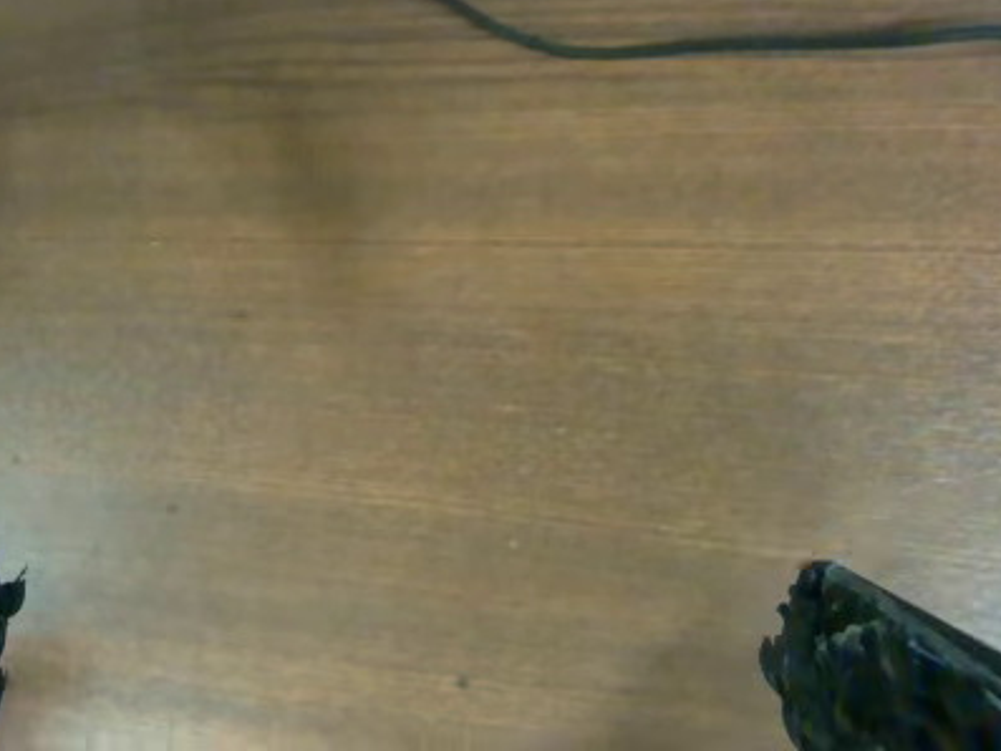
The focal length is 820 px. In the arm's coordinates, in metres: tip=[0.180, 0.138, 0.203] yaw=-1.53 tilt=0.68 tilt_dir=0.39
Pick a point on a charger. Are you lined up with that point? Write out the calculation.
Charger: pixel (661, 49)
Going straight down, the gripper lands at: (562, 511)
Error right in the picture ≈ 0.045 m
Error up in the picture ≈ 0.180 m
Picture right, in the arm's axes = (cos(yaw), sin(yaw)) = (cos(-1.53), sin(-1.53)) = (0.041, -0.999)
Picture up, in the arm's axes = (-sin(yaw), cos(yaw)) = (0.999, 0.041)
Move = error right × picture right + error up × picture up = 0.045 × (0.041, -0.999) + 0.180 × (0.999, 0.041) = (0.182, -0.038) m
Target = tip + move = (0.180, 0.138) + (0.182, -0.038) = (0.362, 0.100) m
Length of the move = √(0.182² + (-0.038)²) = 0.186 m
Lined up (within 0.02 m)? 0.186 ≥ 0.02, so no
